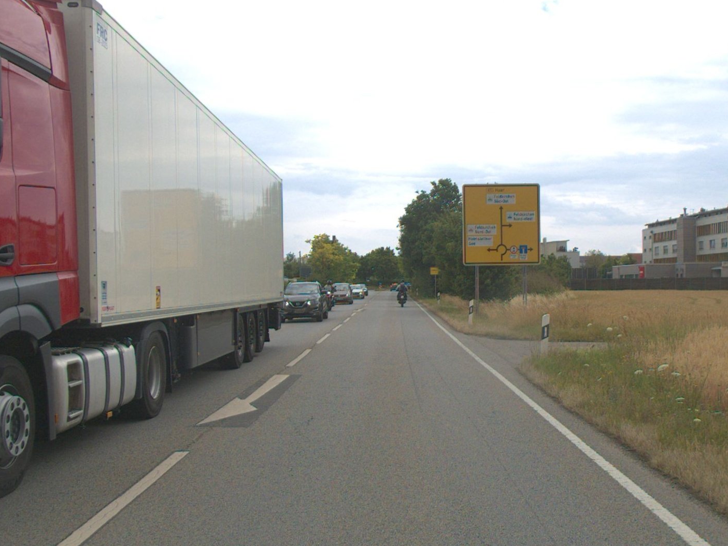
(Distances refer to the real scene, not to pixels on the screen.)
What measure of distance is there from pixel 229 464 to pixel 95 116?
351 centimetres

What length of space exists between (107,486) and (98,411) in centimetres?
170

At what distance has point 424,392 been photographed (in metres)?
11.7

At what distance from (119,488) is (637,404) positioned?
5756 mm

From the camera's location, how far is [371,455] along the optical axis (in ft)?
24.2

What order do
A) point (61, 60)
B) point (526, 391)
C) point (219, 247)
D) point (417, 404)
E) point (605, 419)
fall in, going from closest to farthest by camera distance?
point (61, 60)
point (605, 419)
point (417, 404)
point (526, 391)
point (219, 247)

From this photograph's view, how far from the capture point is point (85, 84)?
7.84 m

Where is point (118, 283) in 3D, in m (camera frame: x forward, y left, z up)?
(8.48, 2.43, -0.10)

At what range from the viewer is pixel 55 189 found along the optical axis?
23.4ft

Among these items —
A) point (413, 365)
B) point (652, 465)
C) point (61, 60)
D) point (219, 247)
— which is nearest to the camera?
point (652, 465)

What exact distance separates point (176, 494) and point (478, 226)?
3241 cm

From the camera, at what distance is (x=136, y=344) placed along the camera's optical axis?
9.28m

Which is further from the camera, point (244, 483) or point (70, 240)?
point (70, 240)

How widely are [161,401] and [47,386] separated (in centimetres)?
326

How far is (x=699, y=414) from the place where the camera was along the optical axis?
8.76m

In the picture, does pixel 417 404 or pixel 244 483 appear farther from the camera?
pixel 417 404

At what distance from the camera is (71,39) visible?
7753 mm

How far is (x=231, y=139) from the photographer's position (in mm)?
14487

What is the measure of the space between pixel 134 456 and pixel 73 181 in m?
2.38

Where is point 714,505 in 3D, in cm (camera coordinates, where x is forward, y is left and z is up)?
(564, -242, -153)

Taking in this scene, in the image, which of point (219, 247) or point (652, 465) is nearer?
point (652, 465)

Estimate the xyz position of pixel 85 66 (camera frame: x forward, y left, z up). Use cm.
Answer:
(786, 255, 181)

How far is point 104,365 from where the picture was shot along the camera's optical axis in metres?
8.15
